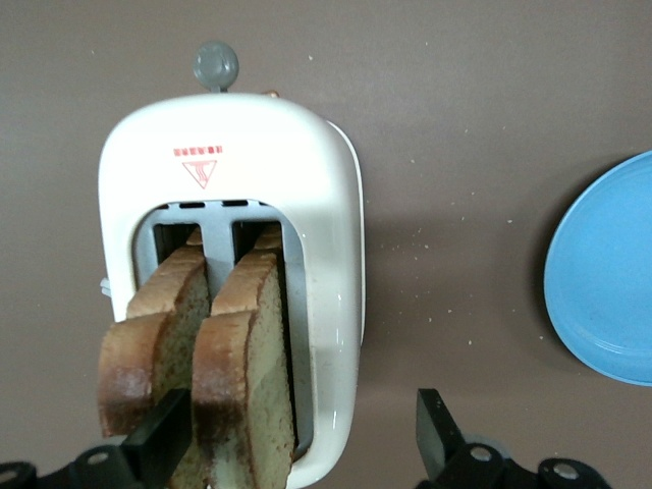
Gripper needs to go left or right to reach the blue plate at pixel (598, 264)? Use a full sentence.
To bring the tool in line with the blue plate at pixel (598, 264), nudge it right.
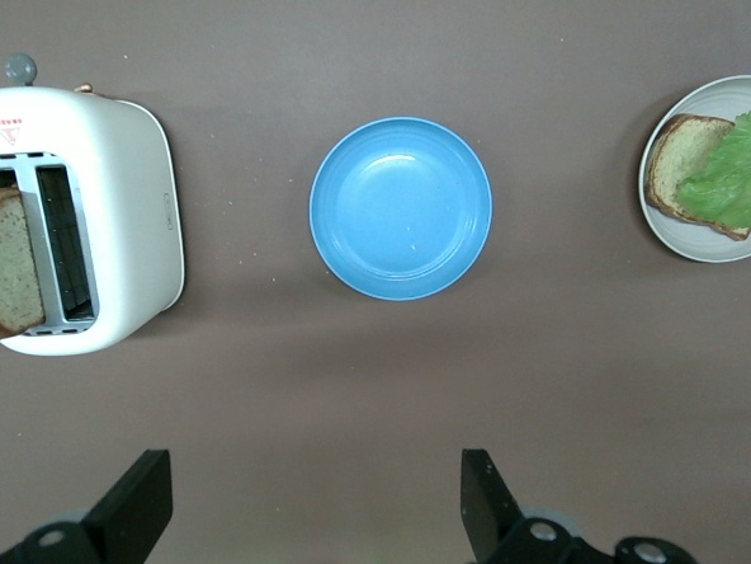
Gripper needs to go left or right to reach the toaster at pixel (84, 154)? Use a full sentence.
To bring the tool in line with the toaster at pixel (84, 154), nudge it left.
